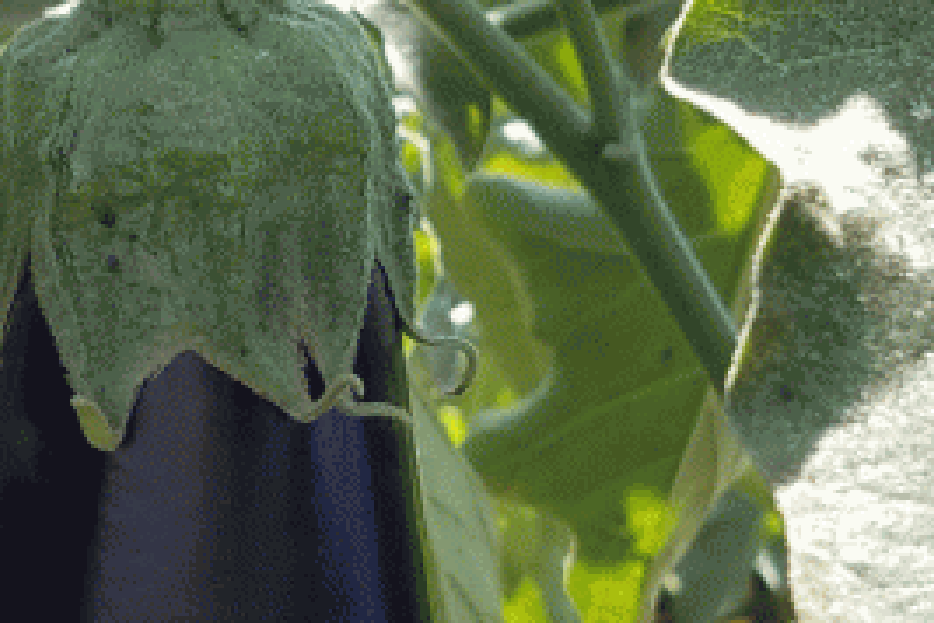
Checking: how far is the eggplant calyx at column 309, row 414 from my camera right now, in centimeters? Estimated at 44.9 cm.
